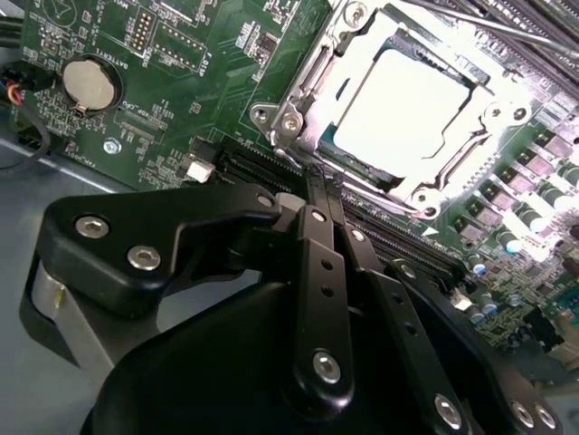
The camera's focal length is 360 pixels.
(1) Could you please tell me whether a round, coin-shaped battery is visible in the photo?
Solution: Yes, a round, coin-shaped battery is visible near the upper left.
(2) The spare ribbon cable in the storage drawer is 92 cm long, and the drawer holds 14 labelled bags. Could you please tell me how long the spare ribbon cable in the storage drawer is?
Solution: The spare ribbon cable is 92 cm long.
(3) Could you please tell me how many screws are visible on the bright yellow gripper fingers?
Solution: The gripper fingers are actually black rather than bright yellow, and they have several silver screws.
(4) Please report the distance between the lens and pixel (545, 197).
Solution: 6.6 inches.
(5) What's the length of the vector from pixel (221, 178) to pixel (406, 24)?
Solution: 3.7 inches.
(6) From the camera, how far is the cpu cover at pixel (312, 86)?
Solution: 5.6 inches.
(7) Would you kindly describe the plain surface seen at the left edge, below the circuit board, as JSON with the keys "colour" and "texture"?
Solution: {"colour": "grey", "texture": "smooth"}
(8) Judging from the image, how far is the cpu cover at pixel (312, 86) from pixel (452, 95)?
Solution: 2.2 inches.
